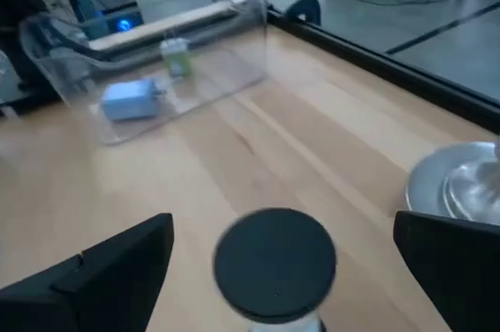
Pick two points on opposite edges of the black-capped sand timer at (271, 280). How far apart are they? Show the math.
Physical size ≈ 4.2 cm
Opposite edges: (216, 280), (333, 280)
Apparent size = 333 - 216 = 117 px
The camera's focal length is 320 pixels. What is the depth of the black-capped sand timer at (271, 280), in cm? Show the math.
Depth = focal length * physical size / apparent size = 320 * 4.2 / 117 = 11.5 cm
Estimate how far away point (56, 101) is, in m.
0.448
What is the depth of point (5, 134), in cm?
40.1
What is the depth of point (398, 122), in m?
0.324
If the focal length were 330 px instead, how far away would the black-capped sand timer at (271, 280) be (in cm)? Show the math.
Depth = focal length * physical size / apparent size = 330 * 4.2 / 117 = 11.8 cm
